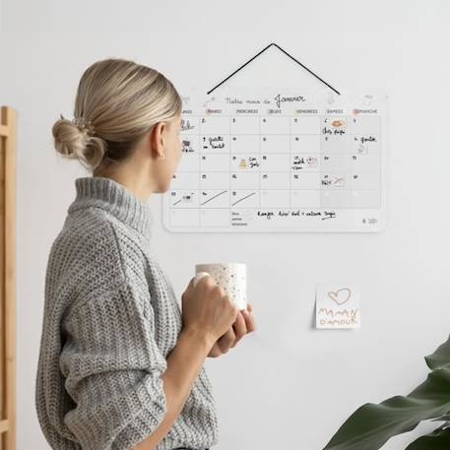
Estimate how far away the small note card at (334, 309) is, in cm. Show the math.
Endpoints: (336, 283), (336, 329)
True size ≈ 12.3 cm
Size in pixels = 329 - 283 = 46 px
Focal length ≈ 810 px
Distance from the camera = focal length * true size / size in pixels = 810 * 12.3 / 46 = 216.6 cm
